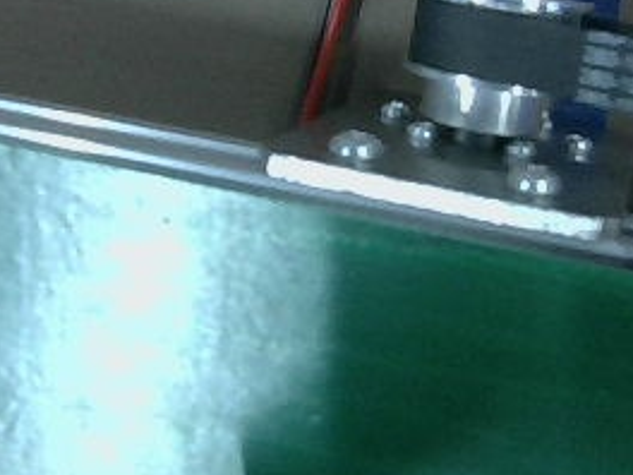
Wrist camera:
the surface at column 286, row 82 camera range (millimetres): 216
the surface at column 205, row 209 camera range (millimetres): 150
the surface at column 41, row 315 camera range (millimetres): 162
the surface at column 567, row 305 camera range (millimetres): 139
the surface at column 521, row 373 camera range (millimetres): 143
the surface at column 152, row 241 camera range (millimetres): 153
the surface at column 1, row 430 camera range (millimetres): 168
